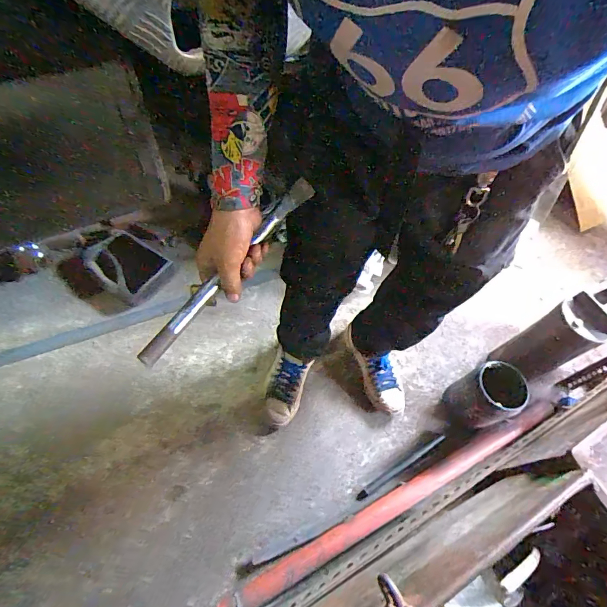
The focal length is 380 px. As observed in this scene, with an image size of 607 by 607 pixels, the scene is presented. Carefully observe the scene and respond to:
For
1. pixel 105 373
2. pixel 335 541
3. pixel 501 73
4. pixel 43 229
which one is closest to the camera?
pixel 501 73

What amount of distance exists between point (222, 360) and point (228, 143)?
79.6cm

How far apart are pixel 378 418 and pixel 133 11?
1012 mm

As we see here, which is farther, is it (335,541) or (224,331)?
(224,331)

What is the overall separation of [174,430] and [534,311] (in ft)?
4.55

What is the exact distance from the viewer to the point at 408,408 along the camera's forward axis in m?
1.09

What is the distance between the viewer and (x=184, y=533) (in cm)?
92.0

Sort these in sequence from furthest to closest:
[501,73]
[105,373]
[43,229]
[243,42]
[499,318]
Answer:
[499,318] → [105,373] → [43,229] → [243,42] → [501,73]

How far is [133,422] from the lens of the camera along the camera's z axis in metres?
1.06

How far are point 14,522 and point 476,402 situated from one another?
1193 mm

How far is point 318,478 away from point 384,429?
0.22 meters

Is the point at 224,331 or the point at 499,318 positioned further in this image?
the point at 499,318

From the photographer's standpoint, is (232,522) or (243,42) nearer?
(243,42)

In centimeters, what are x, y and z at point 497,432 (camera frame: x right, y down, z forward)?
(53.7, 35.7, 105.1)

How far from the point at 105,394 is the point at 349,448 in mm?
726

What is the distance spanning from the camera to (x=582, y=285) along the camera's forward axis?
147.3 centimetres

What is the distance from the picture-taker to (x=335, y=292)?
791 mm

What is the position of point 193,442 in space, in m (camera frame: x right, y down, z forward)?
(-0.309, 0.386, 1.050)

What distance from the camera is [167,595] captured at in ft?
2.77

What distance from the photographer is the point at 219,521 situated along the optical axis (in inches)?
38.19

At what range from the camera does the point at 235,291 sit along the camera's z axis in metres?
0.46

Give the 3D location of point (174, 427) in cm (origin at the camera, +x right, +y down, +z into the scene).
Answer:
(-36.5, 34.9, 106.1)

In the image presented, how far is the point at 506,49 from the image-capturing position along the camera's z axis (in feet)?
0.67
